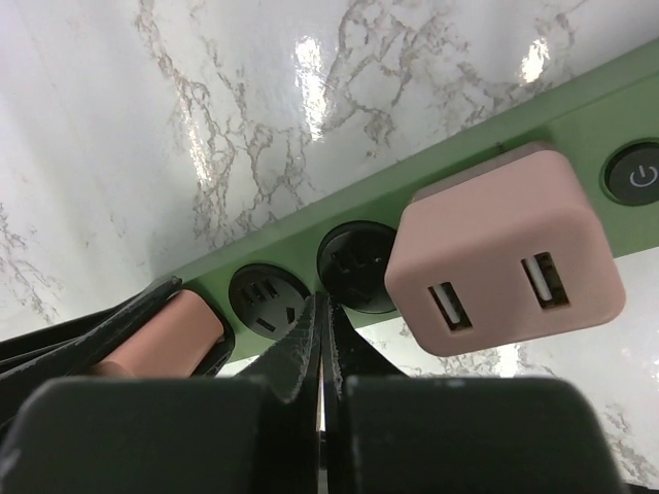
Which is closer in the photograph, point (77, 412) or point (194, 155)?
point (77, 412)

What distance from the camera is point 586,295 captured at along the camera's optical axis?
0.276 feet

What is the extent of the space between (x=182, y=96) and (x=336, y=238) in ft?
0.288

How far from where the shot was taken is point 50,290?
0.838ft

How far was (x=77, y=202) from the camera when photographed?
0.207 metres

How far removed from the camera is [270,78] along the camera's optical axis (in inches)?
5.73

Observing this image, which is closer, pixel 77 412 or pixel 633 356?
pixel 77 412

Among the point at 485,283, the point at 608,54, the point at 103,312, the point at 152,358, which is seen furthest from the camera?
the point at 103,312

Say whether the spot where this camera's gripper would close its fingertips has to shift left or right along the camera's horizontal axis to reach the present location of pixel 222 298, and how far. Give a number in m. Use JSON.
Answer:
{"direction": "left", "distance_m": 0.041}

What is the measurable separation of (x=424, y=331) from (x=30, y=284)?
0.270 metres

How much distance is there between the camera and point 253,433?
0.111ft

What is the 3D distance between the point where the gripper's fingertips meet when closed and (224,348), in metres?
0.050

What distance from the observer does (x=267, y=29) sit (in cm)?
13.7

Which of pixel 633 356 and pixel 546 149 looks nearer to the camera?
pixel 546 149

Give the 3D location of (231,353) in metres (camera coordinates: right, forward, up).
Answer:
(-0.041, 0.173, -0.045)

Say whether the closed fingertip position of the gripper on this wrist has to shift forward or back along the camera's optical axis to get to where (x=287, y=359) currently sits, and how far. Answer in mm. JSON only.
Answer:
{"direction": "back", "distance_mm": 62}

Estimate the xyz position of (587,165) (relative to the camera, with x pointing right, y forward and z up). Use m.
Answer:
(0.067, 0.103, 0.021)

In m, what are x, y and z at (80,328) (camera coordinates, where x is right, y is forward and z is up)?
(-0.101, 0.163, -0.033)

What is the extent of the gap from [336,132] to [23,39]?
0.461ft

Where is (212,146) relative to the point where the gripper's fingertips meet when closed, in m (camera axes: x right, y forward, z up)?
(-0.046, 0.018, 0.063)

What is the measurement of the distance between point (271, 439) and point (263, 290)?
11.3 cm

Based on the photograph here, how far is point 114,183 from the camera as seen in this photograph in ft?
0.634

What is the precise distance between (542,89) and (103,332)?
16.5 cm

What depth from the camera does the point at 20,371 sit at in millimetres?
122

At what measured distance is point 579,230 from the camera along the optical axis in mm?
78

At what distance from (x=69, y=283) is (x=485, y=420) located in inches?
10.79

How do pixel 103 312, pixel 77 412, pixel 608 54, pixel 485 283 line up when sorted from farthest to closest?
pixel 103 312, pixel 608 54, pixel 485 283, pixel 77 412
